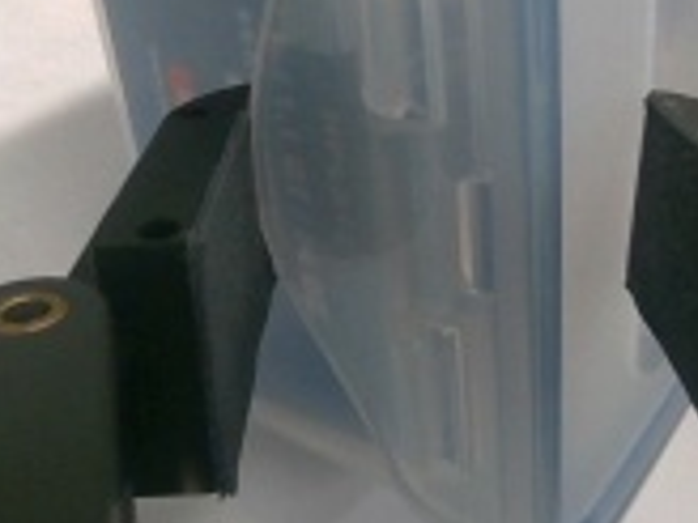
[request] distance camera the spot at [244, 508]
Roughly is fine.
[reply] 15 cm.
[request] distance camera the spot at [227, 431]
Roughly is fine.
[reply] 9 cm.
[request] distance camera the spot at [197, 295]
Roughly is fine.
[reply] 8 cm.
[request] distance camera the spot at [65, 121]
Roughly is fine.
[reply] 17 cm.
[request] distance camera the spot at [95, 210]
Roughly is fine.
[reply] 16 cm.
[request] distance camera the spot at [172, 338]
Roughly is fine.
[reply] 8 cm.
